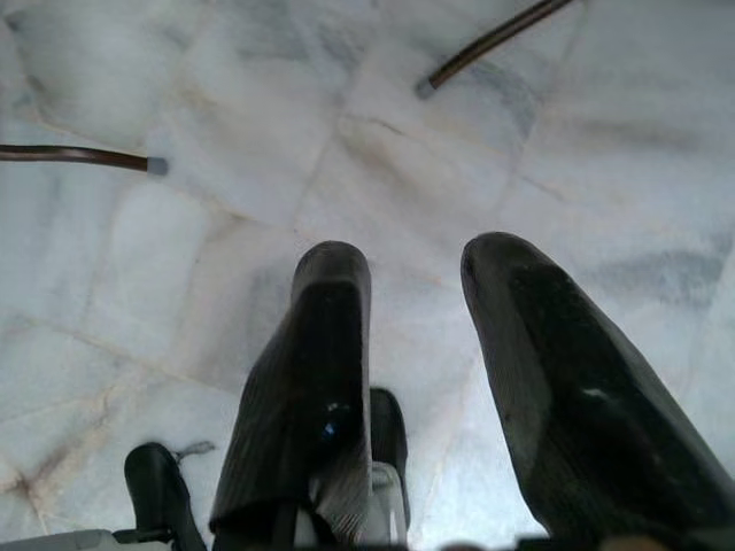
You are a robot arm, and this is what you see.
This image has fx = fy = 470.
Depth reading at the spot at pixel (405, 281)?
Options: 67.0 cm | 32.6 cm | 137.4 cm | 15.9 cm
67.0 cm
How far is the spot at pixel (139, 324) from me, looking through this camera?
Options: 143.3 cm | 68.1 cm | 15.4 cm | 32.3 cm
68.1 cm
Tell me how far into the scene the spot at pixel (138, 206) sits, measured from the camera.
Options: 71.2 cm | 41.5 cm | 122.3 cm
71.2 cm
